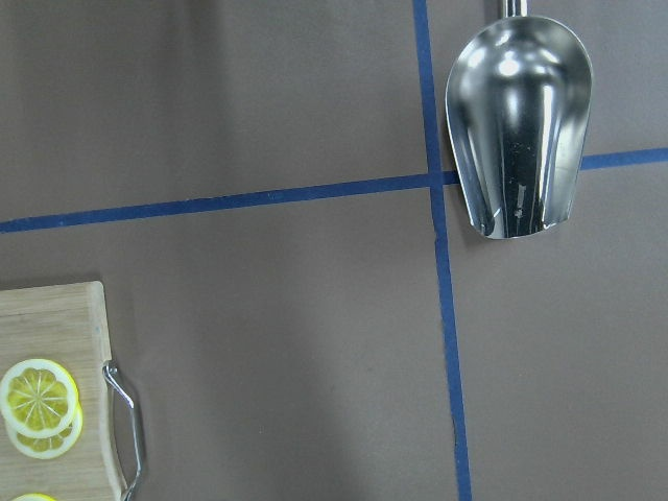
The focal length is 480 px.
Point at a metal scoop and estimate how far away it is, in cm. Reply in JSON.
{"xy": [518, 93], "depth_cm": 32.8}
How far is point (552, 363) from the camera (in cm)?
36.3
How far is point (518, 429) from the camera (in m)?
0.366
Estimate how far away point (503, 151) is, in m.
0.335
